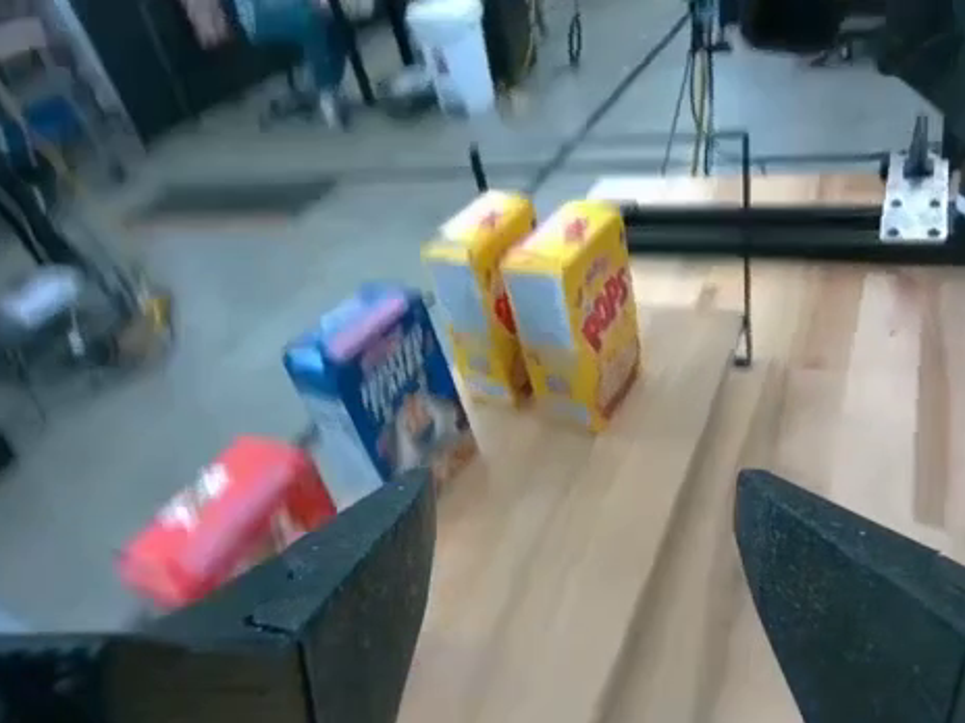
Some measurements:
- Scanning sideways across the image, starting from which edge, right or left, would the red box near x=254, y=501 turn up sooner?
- left
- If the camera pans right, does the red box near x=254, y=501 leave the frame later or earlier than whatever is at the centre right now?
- earlier
